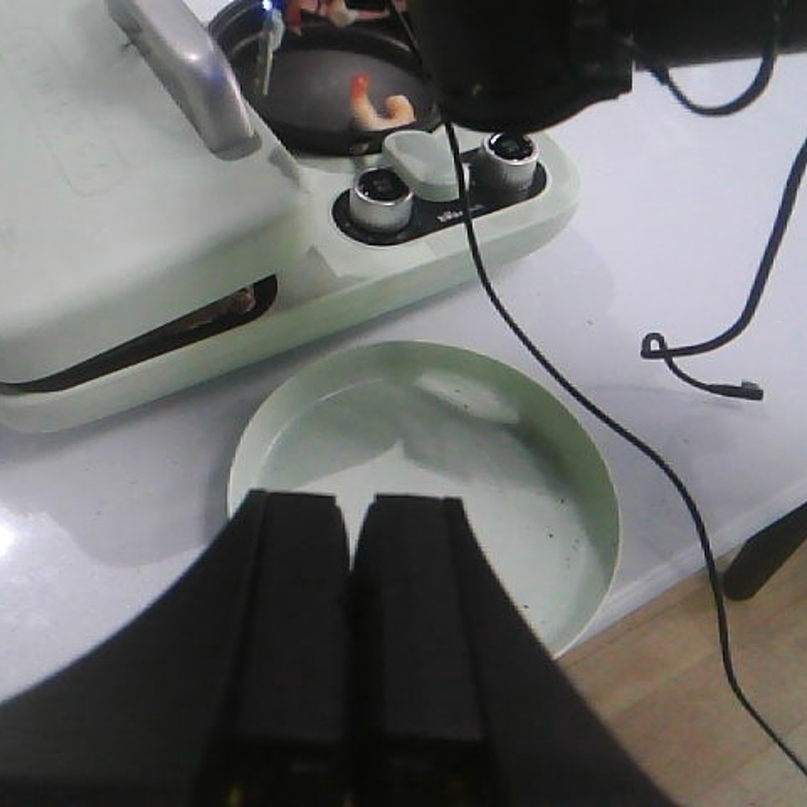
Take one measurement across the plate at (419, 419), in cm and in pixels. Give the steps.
True span ≈ 18.1 cm
Edge pixels: (271, 395), (617, 547)
Span in the image = √((617 - 271)² + (547 - 395)²) = 378 px
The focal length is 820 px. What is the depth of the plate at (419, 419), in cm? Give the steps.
Depth = focal length × true span / span in the image = 820 × 18.1 / 378 = 39.3 cm
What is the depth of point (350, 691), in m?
0.078
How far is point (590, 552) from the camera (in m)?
0.390
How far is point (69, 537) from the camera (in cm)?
38.5
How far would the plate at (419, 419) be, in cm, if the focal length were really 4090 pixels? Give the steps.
Depth = focal length × true span / span in the image = 4090 × 18.1 / 378 = 195.8 cm
